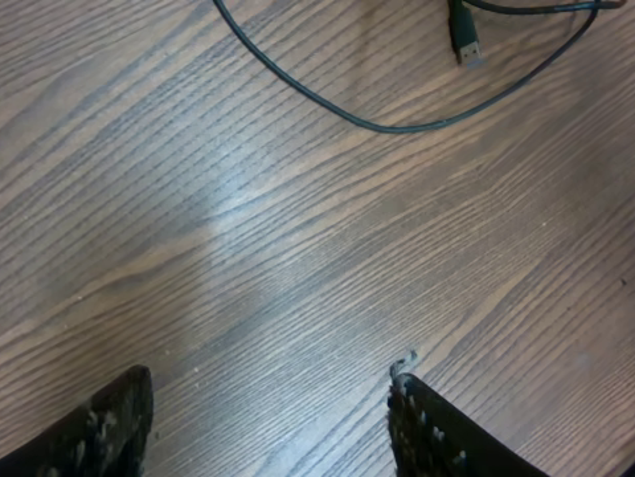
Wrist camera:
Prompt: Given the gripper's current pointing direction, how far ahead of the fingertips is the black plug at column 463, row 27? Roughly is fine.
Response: Approx. 27 cm.

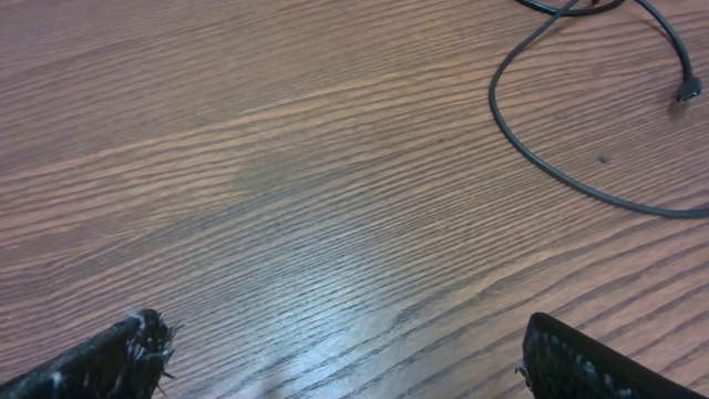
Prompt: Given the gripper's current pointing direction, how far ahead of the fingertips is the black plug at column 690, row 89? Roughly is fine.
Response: Approx. 19 cm.

